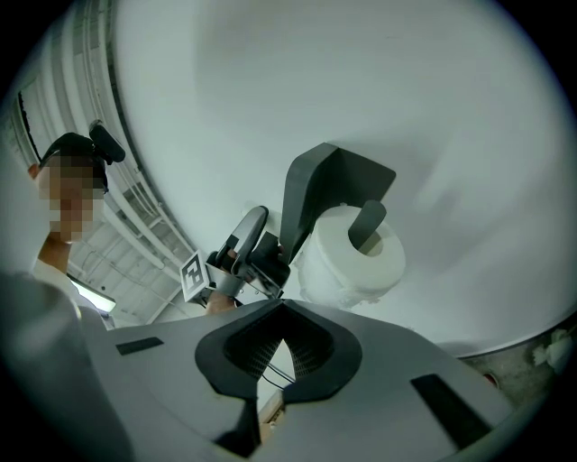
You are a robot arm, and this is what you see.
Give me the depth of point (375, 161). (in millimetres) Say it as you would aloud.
one hundred thirty millimetres
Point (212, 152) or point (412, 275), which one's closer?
point (412, 275)
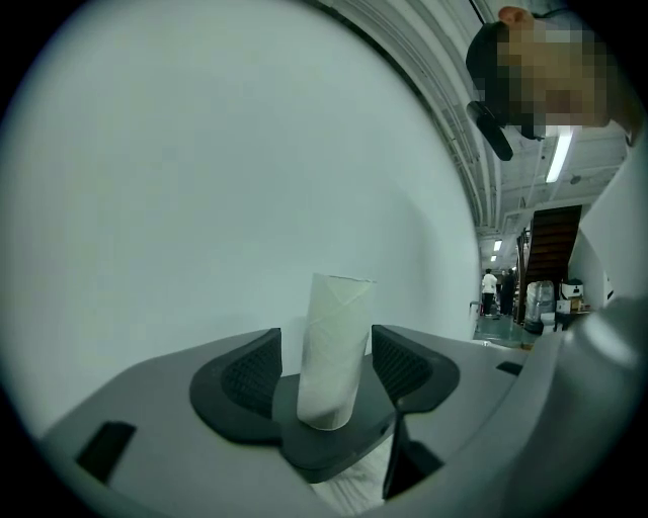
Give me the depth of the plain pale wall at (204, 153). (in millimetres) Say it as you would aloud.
eighty-eight millimetres
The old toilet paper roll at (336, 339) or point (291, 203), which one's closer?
the old toilet paper roll at (336, 339)
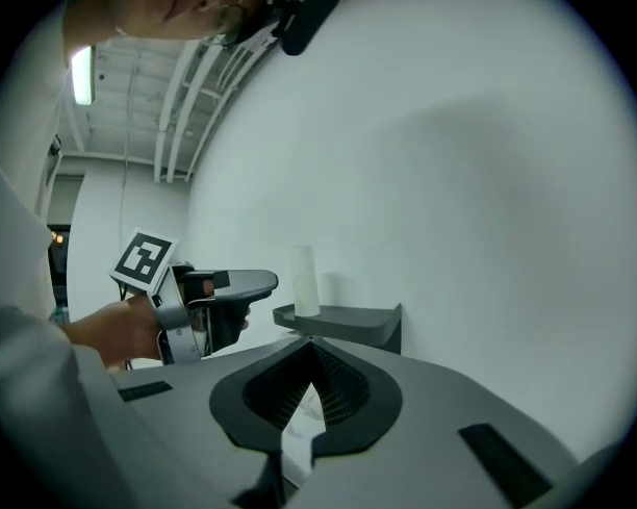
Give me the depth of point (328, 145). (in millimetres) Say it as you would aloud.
two hundred sixty-four millimetres
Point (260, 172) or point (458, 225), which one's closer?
point (458, 225)
